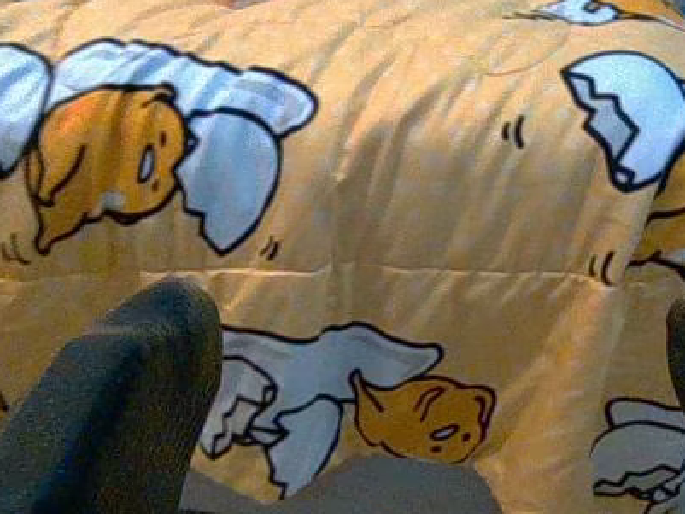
So how far away from us is the point at (388, 52) in this picture? A rough figure will do.
54 centimeters from the camera.
Please compare the point at (137, 390) and the point at (323, 333) and say which is nearer to the camera.
the point at (137, 390)
Please estimate how far the point at (323, 333) lies from the point at (137, 390). A rough figure will do.
My estimate is 50 centimeters.
Depth to the point at (195, 157), please. A rough figure will do.
Somewhere near 53 centimeters.
Estimate the camera's range to the point at (409, 274). A rough figure will do.
Maybe 55 centimeters.
Depth reading at the point at (250, 376)? A rough figure will do.
It's roughly 58 centimeters from the lens.
How far is the point at (388, 52) from the point at (250, 376)? A rough figure will do.
Around 29 centimeters, point to point.
Distance of the point at (415, 253) from the lens? A rough figure will do.
Depth: 54 centimeters.
